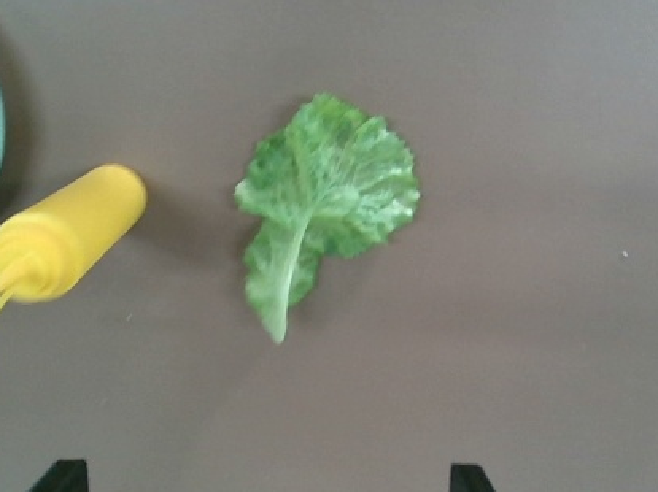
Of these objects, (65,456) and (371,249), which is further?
(65,456)

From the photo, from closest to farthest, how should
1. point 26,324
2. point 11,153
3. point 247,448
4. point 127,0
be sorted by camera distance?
1. point 127,0
2. point 11,153
3. point 26,324
4. point 247,448

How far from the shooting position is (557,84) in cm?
42.0

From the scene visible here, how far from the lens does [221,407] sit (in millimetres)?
506

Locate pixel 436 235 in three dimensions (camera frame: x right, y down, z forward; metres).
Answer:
(0.079, -0.007, 0.455)

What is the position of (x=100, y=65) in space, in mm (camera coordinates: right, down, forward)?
(-156, -123, 418)

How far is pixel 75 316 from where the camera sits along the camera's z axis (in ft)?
1.575

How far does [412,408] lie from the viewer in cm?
50.4

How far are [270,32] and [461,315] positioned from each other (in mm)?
250

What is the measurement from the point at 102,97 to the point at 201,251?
12.9cm

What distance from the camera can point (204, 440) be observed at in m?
0.517

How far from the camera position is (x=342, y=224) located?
1.423ft

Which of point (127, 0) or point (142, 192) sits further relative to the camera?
point (142, 192)

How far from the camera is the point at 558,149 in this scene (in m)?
0.434

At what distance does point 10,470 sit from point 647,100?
59.1 cm

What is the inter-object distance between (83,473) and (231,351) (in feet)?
1.126

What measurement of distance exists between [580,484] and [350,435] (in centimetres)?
20.5

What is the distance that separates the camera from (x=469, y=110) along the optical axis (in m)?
0.426

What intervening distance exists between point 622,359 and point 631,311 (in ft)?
0.136

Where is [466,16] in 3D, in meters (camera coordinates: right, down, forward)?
(0.090, -0.150, 0.406)

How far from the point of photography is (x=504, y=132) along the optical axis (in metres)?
0.430

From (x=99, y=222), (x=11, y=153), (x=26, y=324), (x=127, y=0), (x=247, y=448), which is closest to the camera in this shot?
(x=99, y=222)
